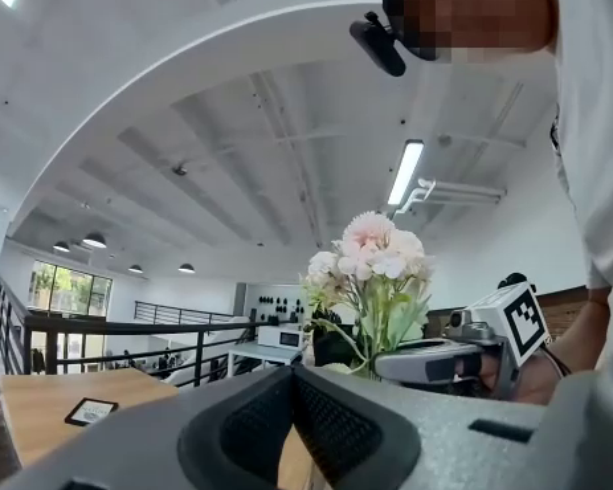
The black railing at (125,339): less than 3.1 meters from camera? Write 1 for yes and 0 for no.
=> 0
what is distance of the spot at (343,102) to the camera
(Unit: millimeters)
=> About 2072 millimeters.
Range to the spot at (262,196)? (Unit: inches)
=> Depth: 168.6 inches.
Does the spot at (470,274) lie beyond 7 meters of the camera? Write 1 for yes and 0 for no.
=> 0
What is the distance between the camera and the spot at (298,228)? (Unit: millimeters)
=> Depth: 5655 millimeters.
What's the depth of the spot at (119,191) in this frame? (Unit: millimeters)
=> It's roughly 3576 millimeters from the lens.
